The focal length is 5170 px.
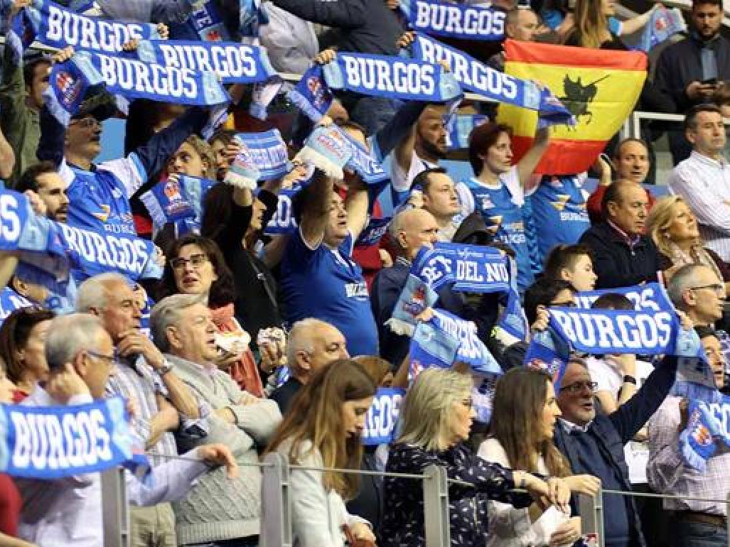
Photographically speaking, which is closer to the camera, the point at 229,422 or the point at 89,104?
the point at 229,422

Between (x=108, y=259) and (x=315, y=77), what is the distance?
4.92 m

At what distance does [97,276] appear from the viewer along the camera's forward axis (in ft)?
63.9

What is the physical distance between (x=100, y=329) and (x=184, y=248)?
5.20 metres

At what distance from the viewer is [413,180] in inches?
1080

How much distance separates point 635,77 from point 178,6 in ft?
17.2

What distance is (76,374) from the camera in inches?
671

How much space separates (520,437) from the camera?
19952 mm

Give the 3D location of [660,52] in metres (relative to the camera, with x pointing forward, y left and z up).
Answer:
(35.97, -2.06, 1.54)

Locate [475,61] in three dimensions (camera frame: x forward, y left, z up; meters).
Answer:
(29.09, -0.62, 1.19)

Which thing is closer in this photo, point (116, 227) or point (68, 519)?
point (68, 519)

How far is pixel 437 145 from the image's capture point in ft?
93.5

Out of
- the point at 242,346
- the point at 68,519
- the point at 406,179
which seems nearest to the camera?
the point at 68,519

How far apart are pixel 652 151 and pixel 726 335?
258 inches

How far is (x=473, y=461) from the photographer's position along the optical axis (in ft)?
62.4

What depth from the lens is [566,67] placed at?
31952 millimetres

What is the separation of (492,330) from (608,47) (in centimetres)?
822

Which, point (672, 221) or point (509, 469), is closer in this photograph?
point (509, 469)

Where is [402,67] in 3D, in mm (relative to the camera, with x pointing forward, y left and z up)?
(27562, -201, 1097)

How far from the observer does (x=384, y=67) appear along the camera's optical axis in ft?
89.8

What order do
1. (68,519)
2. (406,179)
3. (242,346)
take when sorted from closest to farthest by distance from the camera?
(68,519) < (242,346) < (406,179)

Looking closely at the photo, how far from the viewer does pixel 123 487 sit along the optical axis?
55.6ft

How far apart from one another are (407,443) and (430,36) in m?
11.8
